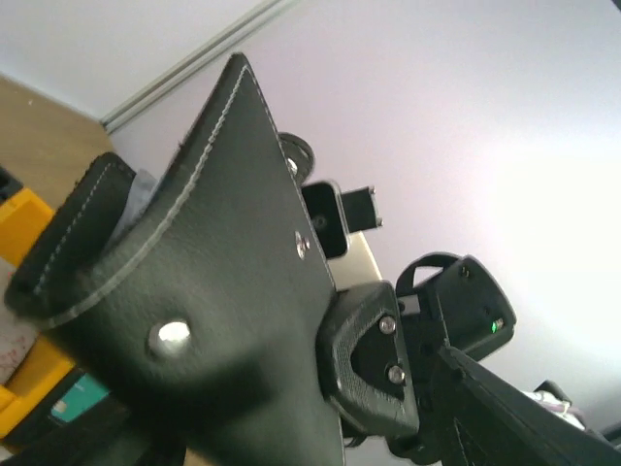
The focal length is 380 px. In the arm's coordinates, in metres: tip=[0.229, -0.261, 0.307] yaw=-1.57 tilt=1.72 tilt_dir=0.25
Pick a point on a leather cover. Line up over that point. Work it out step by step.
Leather cover: at (213, 272)
Spot straight below the gripper: (293, 384)
Gap right in the image ~ -0.037 m
Gap up in the image ~ -0.020 m, ignoring height (the point only appears above the landing spot because of the viewpoint)
Image right, in the arm's axes = (cos(yaw), sin(yaw)) = (cos(-1.57), sin(-1.57)) = (0.001, -1.000)
Image up, in the arm's axes = (-sin(yaw), cos(yaw)) = (1.000, 0.001)
Move = gap right * image right + gap up * image up = -0.037 * (0.001, -1.000) + (-0.020) * (1.000, 0.001) = (-0.020, 0.037) m
Target = tip + move = (0.229, -0.261) + (-0.020, 0.037) = (0.209, -0.224) m
Distance to move = sqrt((-0.020)**2 + 0.037**2) = 0.042 m
Lined up already (within 0.02 m)? 0.042 >= 0.02, so no
